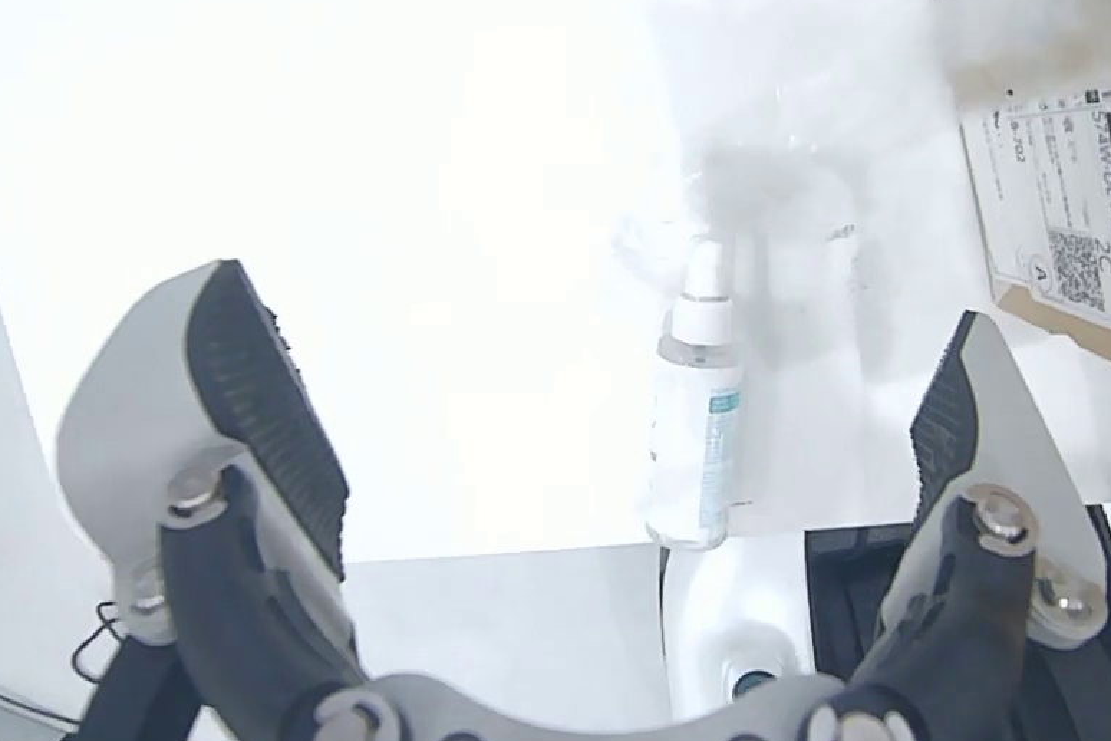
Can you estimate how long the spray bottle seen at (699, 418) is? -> 140 mm
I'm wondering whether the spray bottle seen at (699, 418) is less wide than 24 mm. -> no
